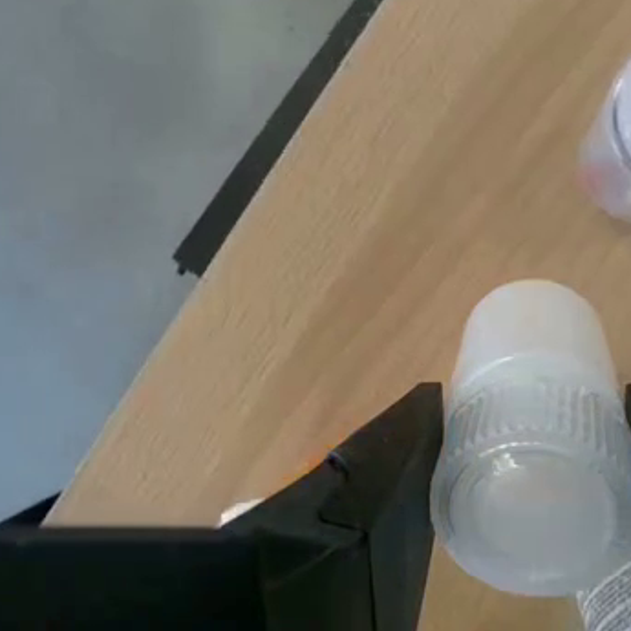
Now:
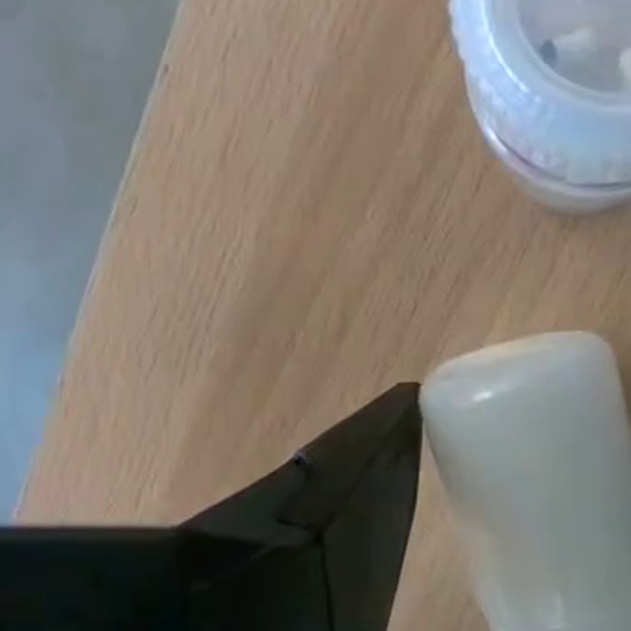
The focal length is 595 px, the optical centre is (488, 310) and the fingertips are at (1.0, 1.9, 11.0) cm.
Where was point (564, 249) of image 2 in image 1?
[614, 247]
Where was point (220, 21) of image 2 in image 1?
[399, 36]
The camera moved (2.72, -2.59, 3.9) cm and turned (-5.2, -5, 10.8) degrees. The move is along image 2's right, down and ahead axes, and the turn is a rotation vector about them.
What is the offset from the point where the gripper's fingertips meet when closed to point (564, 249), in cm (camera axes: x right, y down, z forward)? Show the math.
In image 1: (614, 247)
Lens distortion: small
With the camera's turn undone = (614, 247) rotated by (5.2, 5, -10.8) degrees = (652, 161)
Parallax in x = 652 - 564 = 88 px
Pixels from centre = 652 - 488 = 164 px
Depth = (focal length · move right - pixels from centre · move ahead) / parallax = (595 · 2.72 - 164 · 3.9) / 88 = (1618.4 - 639.6) / 88 = 978.8 / 88 = 11.1 cm
Right of the camera = (x - centre x) · depth / focal length = (564 - 488) · 11.1 / 595 = 1.4 cm
Down from the camera = (y - centre y) · depth / focal length = (249 - 310) · 11.1 / 595 = -1.1 cm
From the fingertips = (right, down, depth) - fingertips = (1.4, -1.1, 11.1) - (1.0, 1.9, 11.0) = (0.4, -3.0, 0.1) cm
Between the fingers? no
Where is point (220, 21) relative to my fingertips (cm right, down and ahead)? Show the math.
In image 1: (399, 36)
Lens distortion: small
With the camera's turn undone = (399, 36) rotated by (5.2, 5, -10.8) degrees = (392, -10)
Parallax in x = 392 - 220 = 172 px
Pixels from centre = 392 - 488 = -96 px
Depth = (focal length · move right - pixels from centre · move ahead) / parallax = (595 · 2.72 - (-96) · 3.9) / 172 = (1618.4 - (-374.4)) / 172 = 1992.8 / 172 = 11.6 cm
Right of the camera = (x - centre x) · depth / focal length = (220 - 488) · 11.6 / 595 = -5.2 cm
Down from the camera = (y - centre y) · depth / focal length = (21 - 310) · 11.6 / 595 = -5.6 cm
From the fingertips = (right, down, depth) - fingertips = (-5.2, -5.6, 11.6) - (1.0, 1.9, 11.0) = (-6.2, -7.5, 0.6) cm
Between the fingers? no
